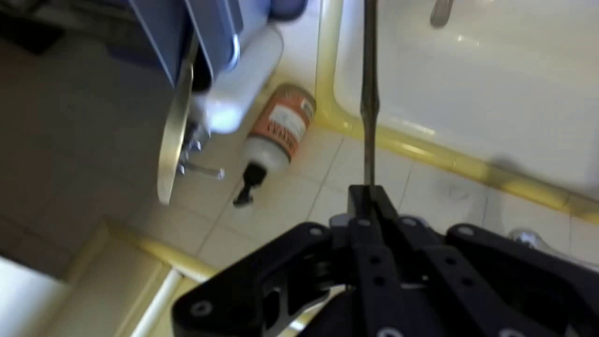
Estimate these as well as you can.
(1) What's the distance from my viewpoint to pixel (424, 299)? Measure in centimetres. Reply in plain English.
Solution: It's about 9.1 cm away.
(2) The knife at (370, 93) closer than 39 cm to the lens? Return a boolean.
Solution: true
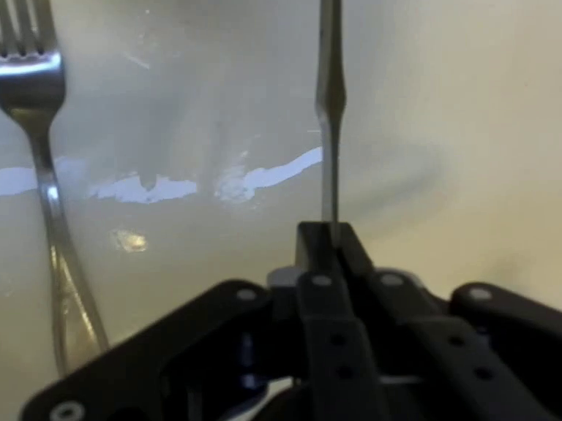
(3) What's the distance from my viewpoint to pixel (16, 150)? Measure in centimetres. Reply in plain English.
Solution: It's about 19.8 cm away.
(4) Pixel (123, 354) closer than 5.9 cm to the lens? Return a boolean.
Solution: false
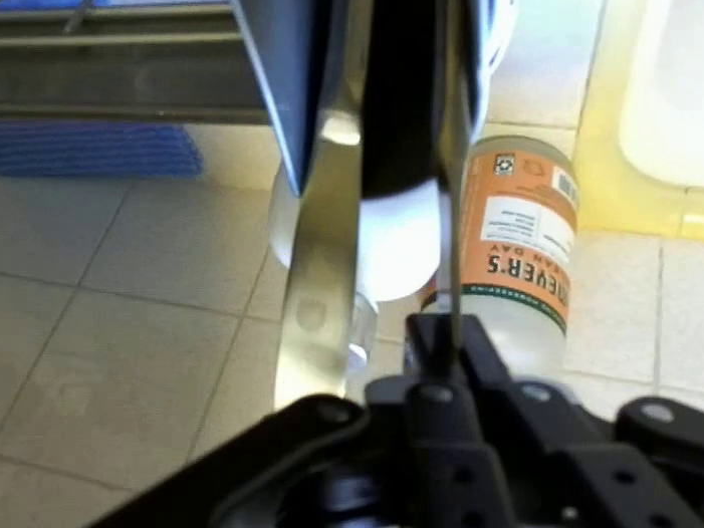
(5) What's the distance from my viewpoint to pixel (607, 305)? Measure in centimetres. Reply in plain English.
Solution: It's about 39.8 cm away.
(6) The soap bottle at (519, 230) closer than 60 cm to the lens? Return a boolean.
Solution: true
